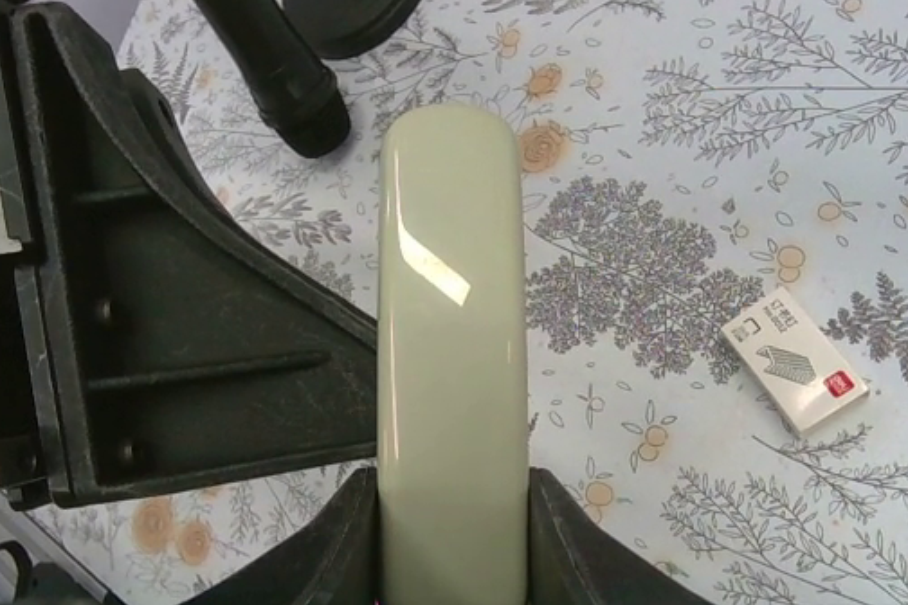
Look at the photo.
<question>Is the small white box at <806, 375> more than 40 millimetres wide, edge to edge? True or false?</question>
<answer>false</answer>
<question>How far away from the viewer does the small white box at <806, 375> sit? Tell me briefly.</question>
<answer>The range from the camera to the small white box at <806, 375> is 276 millimetres.</answer>
